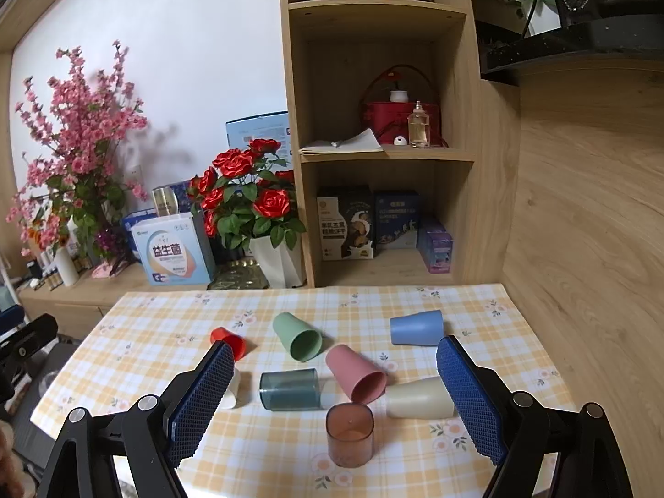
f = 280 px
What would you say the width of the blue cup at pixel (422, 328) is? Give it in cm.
6.3 cm
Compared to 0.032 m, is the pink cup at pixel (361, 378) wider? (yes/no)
yes
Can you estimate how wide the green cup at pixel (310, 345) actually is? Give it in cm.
6.2 cm
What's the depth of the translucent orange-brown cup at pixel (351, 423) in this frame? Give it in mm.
338 mm
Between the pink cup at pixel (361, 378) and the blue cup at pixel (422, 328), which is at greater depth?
the blue cup
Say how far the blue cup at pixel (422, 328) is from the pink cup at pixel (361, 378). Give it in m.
0.177 m
